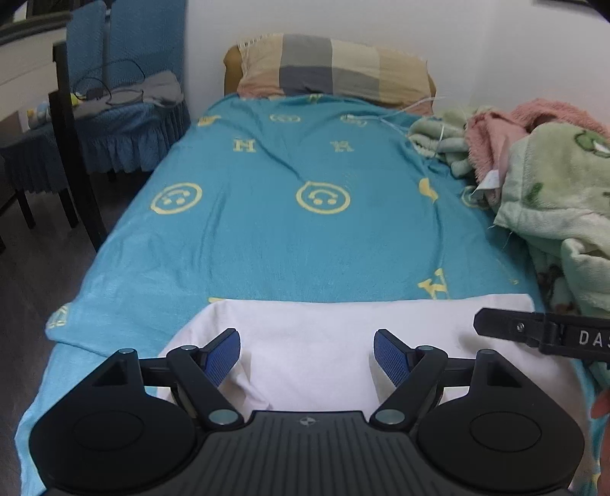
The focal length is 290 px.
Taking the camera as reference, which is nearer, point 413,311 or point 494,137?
point 413,311

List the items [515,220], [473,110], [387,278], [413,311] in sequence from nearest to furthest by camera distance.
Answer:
[413,311]
[387,278]
[515,220]
[473,110]

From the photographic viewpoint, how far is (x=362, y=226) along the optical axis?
343 millimetres

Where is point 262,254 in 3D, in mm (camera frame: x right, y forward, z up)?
(-48, 290, 13)

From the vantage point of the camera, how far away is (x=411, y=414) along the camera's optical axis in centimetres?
6.1

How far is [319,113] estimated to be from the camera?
2.143 feet

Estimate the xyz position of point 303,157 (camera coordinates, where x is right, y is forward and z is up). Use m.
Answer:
(-0.009, 0.471, 0.191)

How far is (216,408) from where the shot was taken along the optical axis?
0.063 m

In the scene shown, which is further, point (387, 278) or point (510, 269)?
point (510, 269)

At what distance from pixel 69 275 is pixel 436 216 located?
102.6 cm

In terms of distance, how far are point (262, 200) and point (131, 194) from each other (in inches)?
37.73

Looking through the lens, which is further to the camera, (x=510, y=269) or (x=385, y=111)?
(x=385, y=111)

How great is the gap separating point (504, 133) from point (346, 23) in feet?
2.746

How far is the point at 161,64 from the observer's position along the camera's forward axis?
32.06 inches

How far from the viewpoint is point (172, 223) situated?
1.024ft

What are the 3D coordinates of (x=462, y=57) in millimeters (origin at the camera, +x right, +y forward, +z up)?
(706, 895, 962)

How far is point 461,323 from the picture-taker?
21.4 centimetres

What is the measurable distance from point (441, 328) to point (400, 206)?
0.224 metres

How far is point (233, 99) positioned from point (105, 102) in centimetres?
45.8

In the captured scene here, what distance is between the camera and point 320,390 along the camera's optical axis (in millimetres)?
173

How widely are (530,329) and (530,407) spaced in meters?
0.126

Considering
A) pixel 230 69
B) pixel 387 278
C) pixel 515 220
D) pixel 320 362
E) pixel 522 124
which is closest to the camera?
pixel 320 362

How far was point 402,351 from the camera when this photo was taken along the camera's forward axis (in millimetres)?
112
